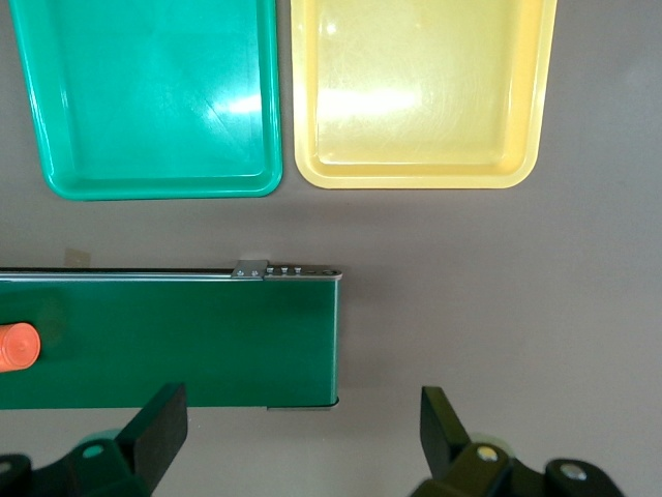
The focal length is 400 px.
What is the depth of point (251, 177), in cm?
45.0
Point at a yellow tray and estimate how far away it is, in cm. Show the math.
Pixel: (419, 93)
Edges: (294, 94), (544, 94)
Apparent size = 544 - 294 = 250 px
Real size: about 26.6 cm
Depth = focal length * real size / apparent size = 400 * 26.6 / 250 = 42.6 cm
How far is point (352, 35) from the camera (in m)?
0.423
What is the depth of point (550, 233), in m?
0.486
